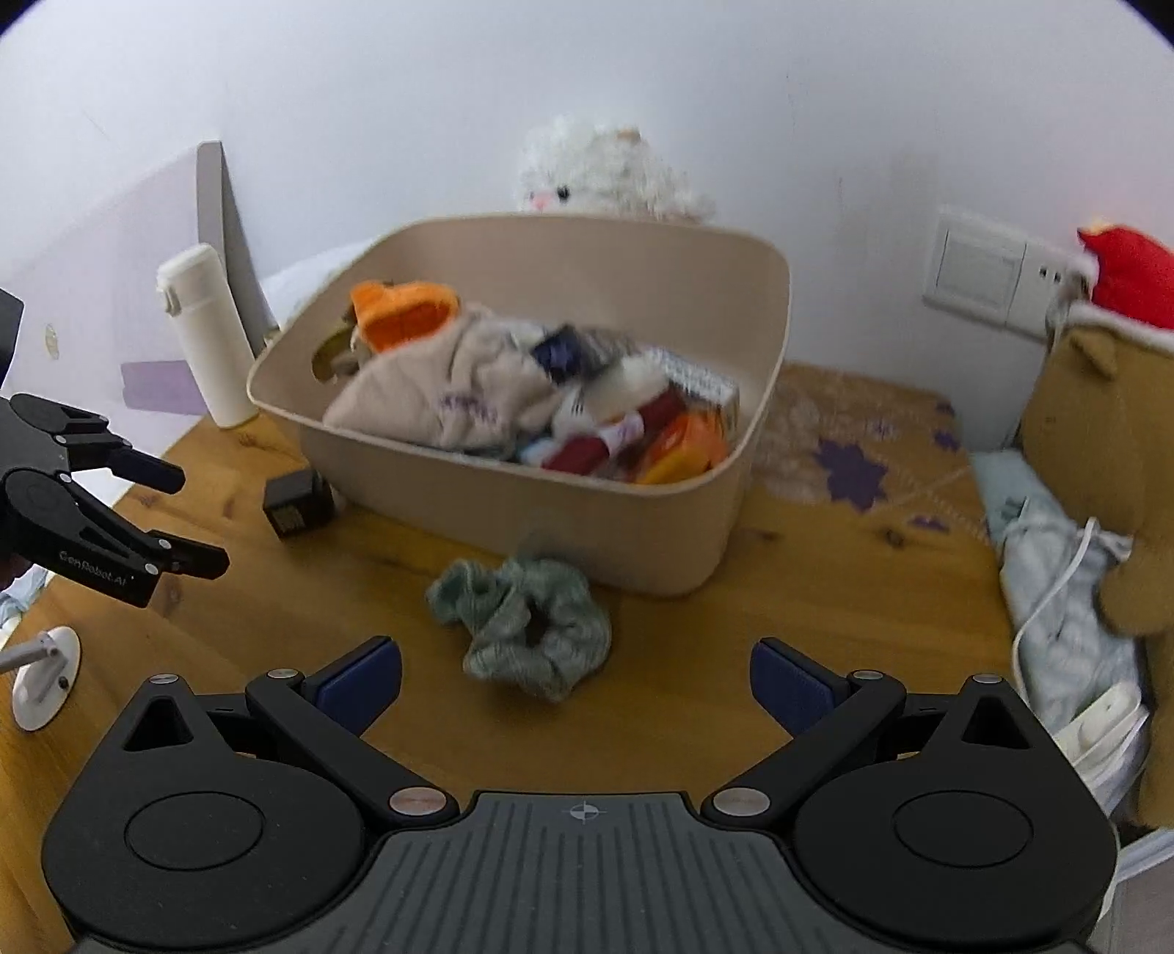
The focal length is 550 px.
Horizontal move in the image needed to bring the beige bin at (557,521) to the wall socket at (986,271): right.
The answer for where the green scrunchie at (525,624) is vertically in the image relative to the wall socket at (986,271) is down.
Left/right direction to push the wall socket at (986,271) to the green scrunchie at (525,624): left.
